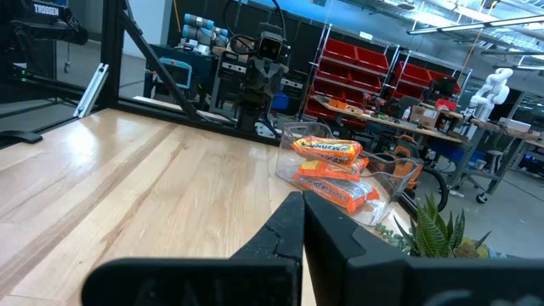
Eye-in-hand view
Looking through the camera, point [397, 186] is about 20.1 in away.
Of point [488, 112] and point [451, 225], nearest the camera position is point [451, 225].
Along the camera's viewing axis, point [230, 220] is 15.5 in out.
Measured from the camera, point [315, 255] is 3.2 in away.
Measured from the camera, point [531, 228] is 121.9 in away.
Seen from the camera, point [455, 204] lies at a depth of 125.4 in.
